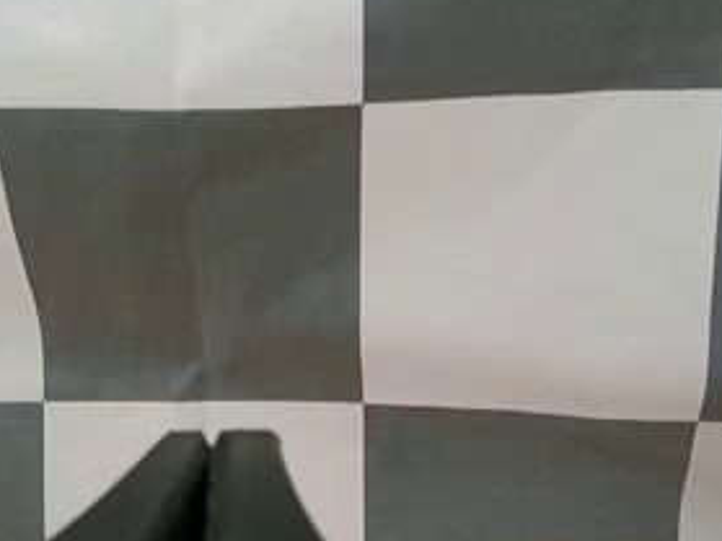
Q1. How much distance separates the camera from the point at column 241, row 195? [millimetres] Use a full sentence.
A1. The point at column 241, row 195 sits 430 millimetres from the camera.

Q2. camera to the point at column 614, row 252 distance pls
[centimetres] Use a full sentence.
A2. In this image, the depth of the point at column 614, row 252 is roughly 44.3 centimetres.

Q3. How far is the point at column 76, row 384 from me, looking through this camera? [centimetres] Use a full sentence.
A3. Looking through the camera, the point at column 76, row 384 is about 47.8 centimetres away.

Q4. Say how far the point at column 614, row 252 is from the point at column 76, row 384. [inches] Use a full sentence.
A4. The estimated distance from the point at column 76, row 384 to the point at column 614, row 252 is 10.1 inches.

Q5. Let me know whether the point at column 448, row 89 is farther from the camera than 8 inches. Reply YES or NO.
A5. YES

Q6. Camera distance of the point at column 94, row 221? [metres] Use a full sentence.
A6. The camera is separated from the point at column 94, row 221 by 0.436 metres.

